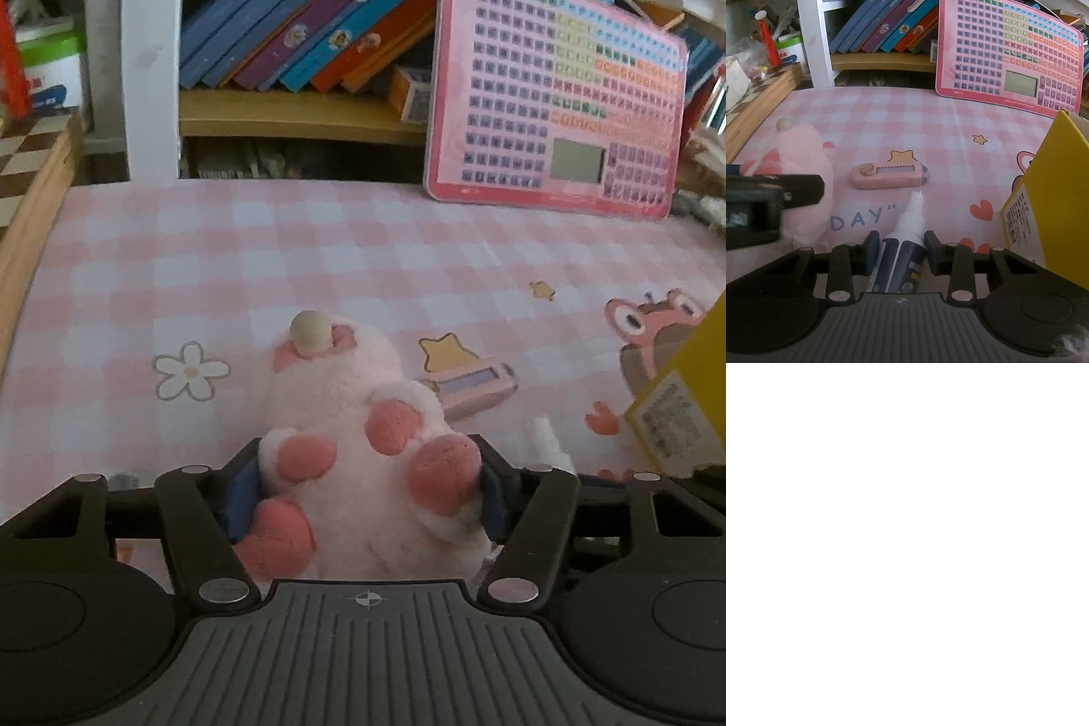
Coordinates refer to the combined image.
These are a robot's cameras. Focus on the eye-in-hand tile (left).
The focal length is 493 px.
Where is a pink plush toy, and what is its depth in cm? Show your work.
Pixel: (363, 440)
Endpoints: (263, 446), (475, 445)
Size in pixels = sqrt((475 - 263)^2 + (446 - 445)^2) = 212 px
Physical size ≈ 5.4 cm
Depth = focal length * physical size / size in pixels = 493 * 5.4 / 212 = 12.6 cm
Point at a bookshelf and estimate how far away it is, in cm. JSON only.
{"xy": [304, 116], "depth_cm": 38.1}
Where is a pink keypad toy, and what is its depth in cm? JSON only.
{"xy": [555, 96], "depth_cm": 38.7}
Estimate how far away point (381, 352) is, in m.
0.148
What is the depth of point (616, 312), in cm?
34.2
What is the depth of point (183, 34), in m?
0.342
